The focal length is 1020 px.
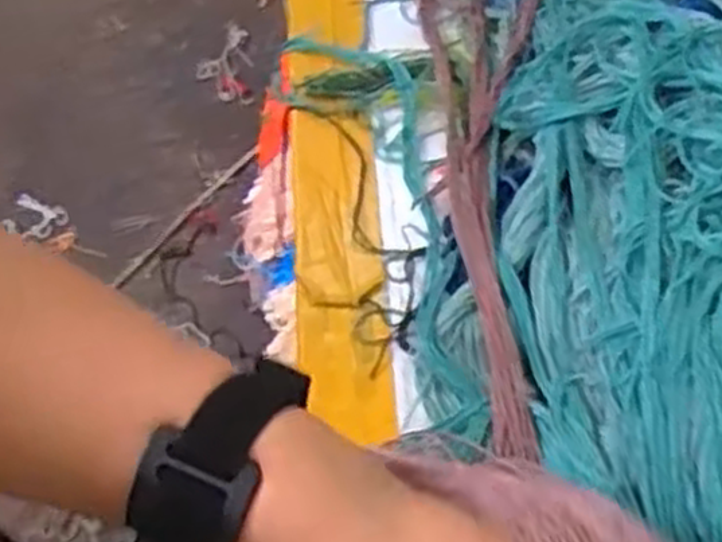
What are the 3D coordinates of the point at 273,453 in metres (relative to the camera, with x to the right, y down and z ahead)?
(-0.026, 0.054, 0.302)

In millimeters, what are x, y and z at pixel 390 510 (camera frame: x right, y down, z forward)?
(8, 71, 307)

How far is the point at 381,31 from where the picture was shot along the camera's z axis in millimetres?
546

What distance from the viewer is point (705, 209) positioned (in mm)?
387

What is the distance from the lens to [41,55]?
1441mm

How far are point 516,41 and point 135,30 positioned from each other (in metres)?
0.997

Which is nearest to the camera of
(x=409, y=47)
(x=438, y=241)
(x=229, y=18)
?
(x=438, y=241)

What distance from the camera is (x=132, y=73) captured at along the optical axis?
1.380 m

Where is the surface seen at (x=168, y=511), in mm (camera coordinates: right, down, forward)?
(-59, 73, 311)

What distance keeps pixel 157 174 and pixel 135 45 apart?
0.734ft

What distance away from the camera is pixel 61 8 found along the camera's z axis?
4.800 ft

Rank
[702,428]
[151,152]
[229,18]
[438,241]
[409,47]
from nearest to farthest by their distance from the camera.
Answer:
[702,428], [438,241], [409,47], [151,152], [229,18]

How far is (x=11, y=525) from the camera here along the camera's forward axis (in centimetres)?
102.9

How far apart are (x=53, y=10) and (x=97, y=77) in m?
0.168

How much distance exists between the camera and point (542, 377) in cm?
40.9

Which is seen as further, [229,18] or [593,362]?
[229,18]

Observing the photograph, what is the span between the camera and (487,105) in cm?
49.8

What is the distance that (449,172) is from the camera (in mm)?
483

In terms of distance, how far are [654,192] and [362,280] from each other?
0.423 ft

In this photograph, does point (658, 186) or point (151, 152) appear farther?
point (151, 152)

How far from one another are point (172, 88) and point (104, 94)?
102mm

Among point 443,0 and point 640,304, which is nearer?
point 640,304

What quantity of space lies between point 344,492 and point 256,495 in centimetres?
2.7
